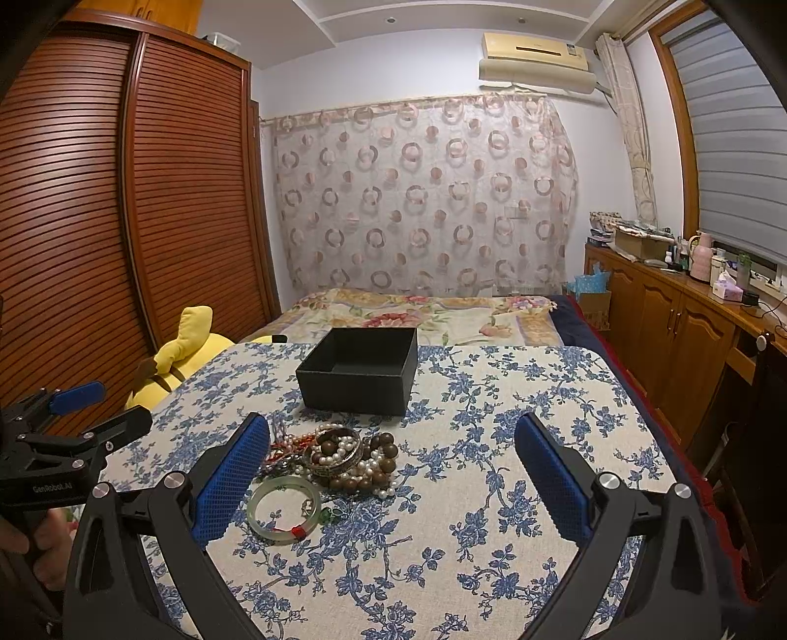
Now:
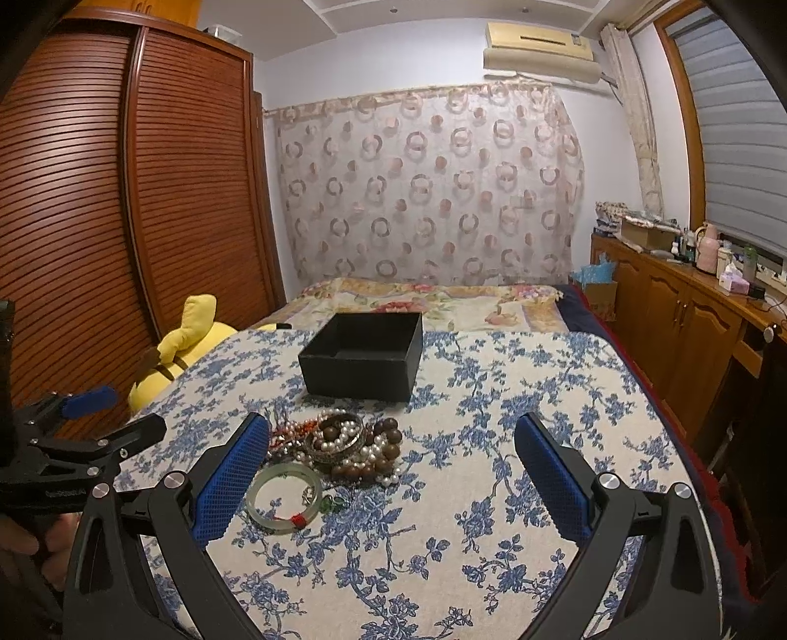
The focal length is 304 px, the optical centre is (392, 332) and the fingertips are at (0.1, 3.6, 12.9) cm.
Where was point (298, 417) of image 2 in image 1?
[296, 431]
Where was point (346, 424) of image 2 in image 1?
[343, 439]
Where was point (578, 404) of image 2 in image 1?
[569, 417]
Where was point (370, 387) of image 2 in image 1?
[366, 401]
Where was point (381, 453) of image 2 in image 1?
[378, 466]
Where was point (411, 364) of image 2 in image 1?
[407, 379]
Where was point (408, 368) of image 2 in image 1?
[403, 383]
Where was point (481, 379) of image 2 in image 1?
[474, 393]
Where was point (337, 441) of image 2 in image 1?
[335, 456]
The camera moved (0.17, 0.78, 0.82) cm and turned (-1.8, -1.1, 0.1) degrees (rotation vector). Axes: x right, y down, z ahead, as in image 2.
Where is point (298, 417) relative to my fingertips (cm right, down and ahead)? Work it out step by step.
In image 1: (296, 431)
Lens distortion: small
Without the rotation = (296, 431) rotated by (1.8, 1.1, -0.1) degrees = (303, 420)
Parallax in x = 303 − 298 = 5 px, too small to triangulate
Depth by eye ≈ 32.7 cm
Right of the camera ≈ -10.7 cm
Down from the camera ≈ 9.7 cm
From the fingertips = (right, down, depth) − fingertips = (-10.7, 9.7, 32.7) − (0.1, 3.6, 12.9) = (-10.8, 6.1, 19.8) cm
If I closed now, would that point be between the fingertips? no
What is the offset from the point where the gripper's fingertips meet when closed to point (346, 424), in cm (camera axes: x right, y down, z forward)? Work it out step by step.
In image 1: (343, 439)
Lens distortion: small
Without the rotation = (343, 439) rotated by (1.8, 1.1, -0.1) degrees = (350, 428)
Parallax in x = 350 − 346 = 4 px, too small to triangulate
Depth by eye ≈ 27.3 cm
Right of the camera ≈ -4.3 cm
Down from the camera ≈ 8.6 cm
From the fingertips = (right, down, depth) − fingertips = (-4.3, 8.6, 27.3) − (0.1, 3.6, 12.9) = (-4.4, 5.0, 14.4) cm
If I closed now, would that point be between the fingertips? no
